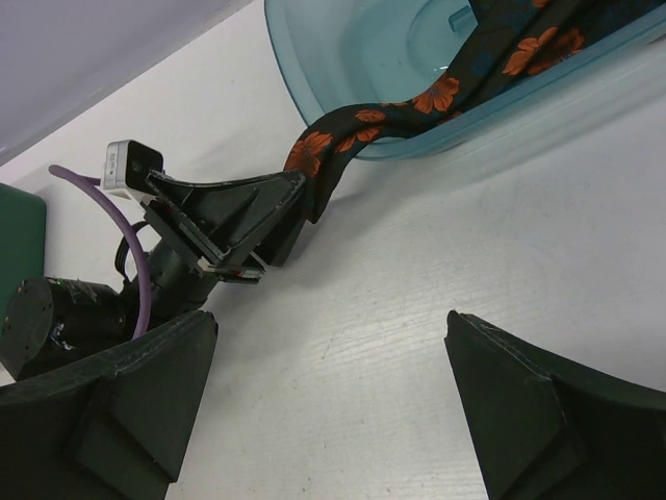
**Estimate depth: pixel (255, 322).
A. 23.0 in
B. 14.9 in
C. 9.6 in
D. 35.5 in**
B. 14.9 in

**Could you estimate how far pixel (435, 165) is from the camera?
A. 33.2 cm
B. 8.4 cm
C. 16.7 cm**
A. 33.2 cm

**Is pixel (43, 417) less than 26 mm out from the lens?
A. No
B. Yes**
A. No

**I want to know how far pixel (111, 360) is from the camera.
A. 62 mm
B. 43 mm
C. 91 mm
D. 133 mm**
C. 91 mm

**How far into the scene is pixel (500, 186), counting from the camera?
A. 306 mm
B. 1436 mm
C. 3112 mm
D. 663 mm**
A. 306 mm

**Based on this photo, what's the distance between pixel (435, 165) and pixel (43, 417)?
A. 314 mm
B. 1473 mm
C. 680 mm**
A. 314 mm

